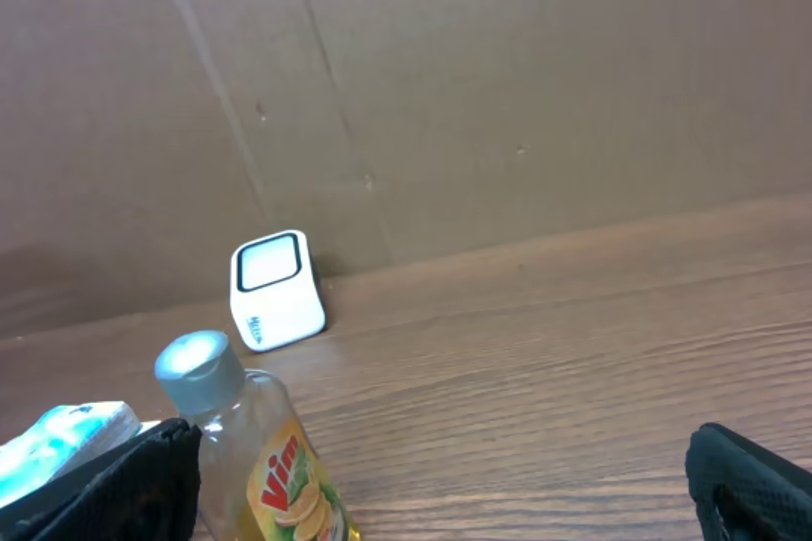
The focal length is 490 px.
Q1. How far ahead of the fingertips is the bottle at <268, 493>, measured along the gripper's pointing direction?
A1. 8.6cm

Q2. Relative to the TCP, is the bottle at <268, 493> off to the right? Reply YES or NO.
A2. NO

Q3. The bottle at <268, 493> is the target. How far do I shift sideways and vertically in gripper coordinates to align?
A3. 8.6cm left, 11.4cm down

